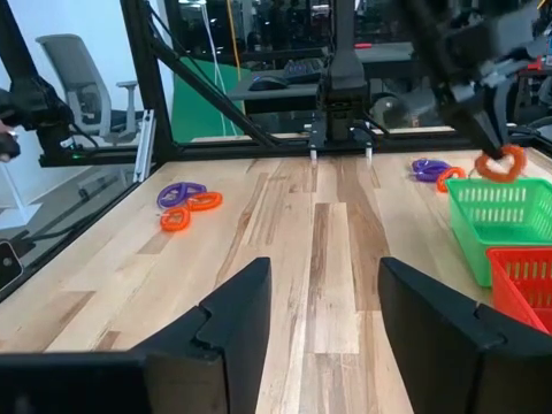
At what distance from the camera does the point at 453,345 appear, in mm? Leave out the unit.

65

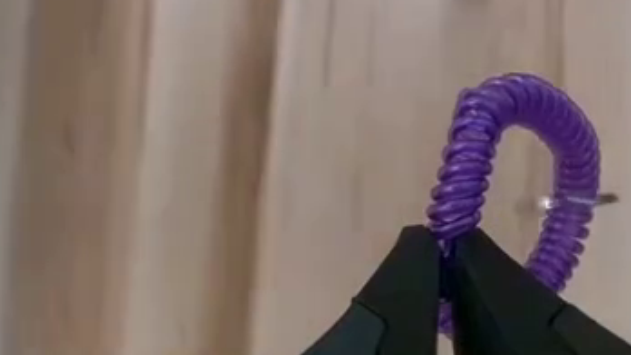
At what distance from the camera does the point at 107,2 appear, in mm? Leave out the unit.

215

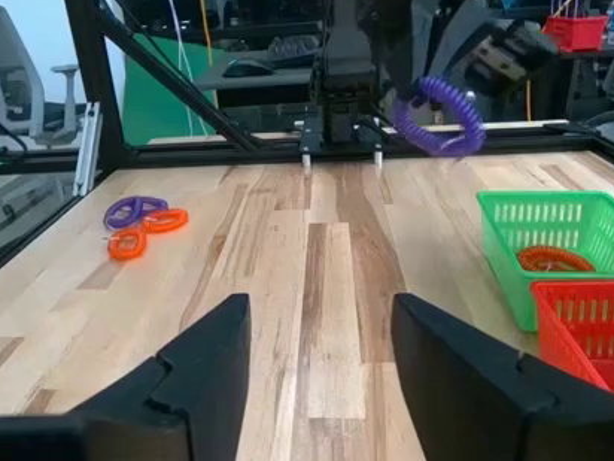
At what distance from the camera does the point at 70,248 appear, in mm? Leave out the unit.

520

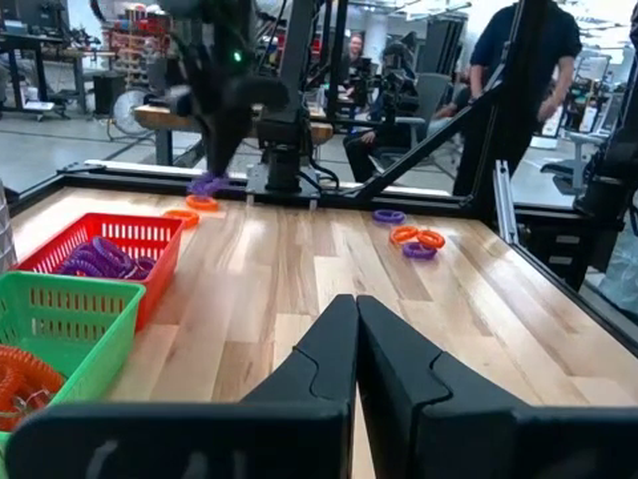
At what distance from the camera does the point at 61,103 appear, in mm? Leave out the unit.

4054

